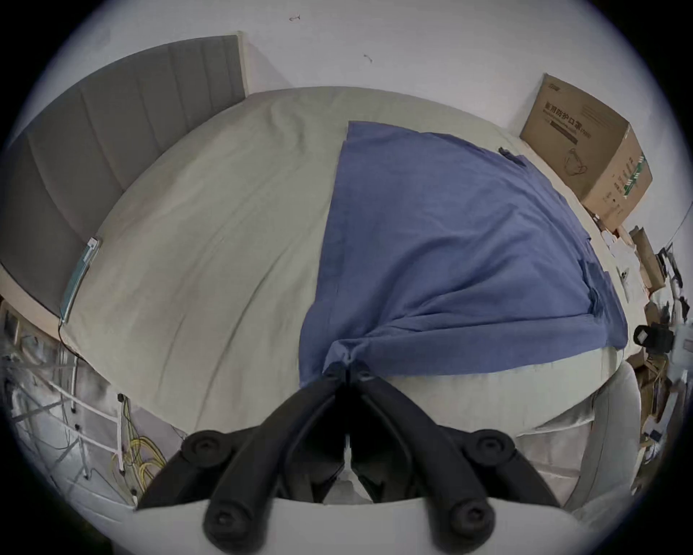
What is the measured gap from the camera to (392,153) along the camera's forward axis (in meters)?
0.28

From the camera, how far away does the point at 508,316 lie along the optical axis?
6.23 inches

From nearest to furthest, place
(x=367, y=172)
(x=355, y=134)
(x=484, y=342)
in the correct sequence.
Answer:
(x=484, y=342), (x=367, y=172), (x=355, y=134)

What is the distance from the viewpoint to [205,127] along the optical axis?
0.41 m

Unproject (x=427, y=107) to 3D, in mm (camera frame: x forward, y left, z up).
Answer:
(562, -305, 648)

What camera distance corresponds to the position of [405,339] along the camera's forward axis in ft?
0.47

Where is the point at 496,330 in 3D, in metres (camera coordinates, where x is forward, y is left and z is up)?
(0.147, -0.132, -0.046)

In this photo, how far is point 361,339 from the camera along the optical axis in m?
0.14

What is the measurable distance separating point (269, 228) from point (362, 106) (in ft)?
1.75

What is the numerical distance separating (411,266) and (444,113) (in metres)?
0.77

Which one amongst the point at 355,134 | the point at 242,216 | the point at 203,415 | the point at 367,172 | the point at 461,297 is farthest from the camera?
the point at 355,134

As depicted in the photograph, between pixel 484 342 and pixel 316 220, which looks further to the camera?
pixel 316 220

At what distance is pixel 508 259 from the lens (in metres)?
0.19

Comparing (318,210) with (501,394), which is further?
(318,210)

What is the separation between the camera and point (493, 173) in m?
0.29

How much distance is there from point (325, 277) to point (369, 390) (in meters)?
0.11

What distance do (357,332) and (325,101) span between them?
0.68m

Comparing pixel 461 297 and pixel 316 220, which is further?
pixel 316 220

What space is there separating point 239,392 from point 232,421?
0.077ft

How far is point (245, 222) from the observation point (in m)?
0.20

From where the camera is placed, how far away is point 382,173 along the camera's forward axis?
0.25 m

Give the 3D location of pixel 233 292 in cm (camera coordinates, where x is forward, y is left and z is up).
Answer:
(15.9, 9.7, -1.2)

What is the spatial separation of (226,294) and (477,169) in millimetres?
425
